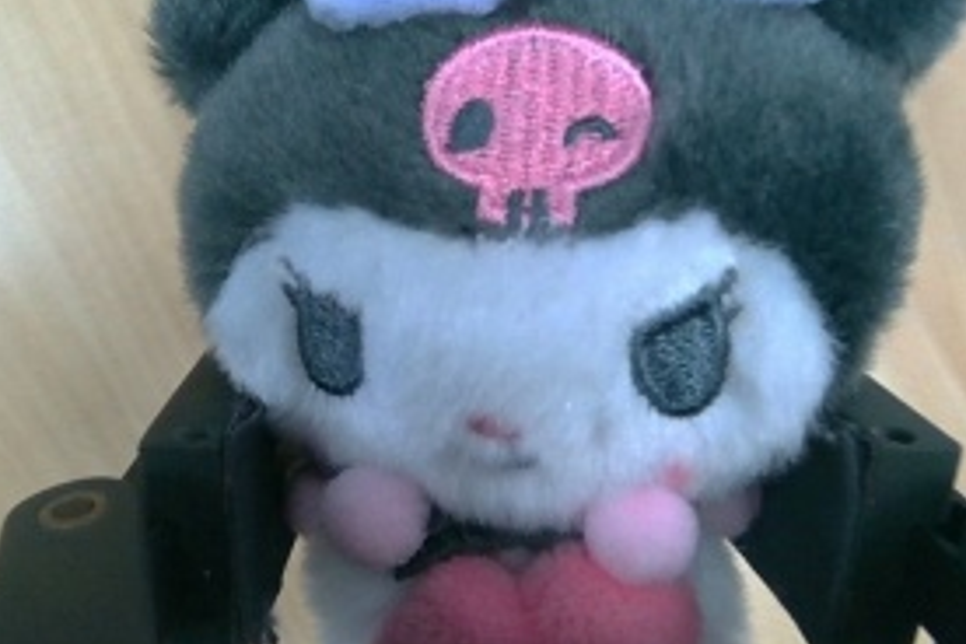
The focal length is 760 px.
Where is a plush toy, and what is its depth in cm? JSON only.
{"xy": [551, 180], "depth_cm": 6.6}
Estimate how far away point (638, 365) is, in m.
0.070
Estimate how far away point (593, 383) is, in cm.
7.0
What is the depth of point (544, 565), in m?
0.075
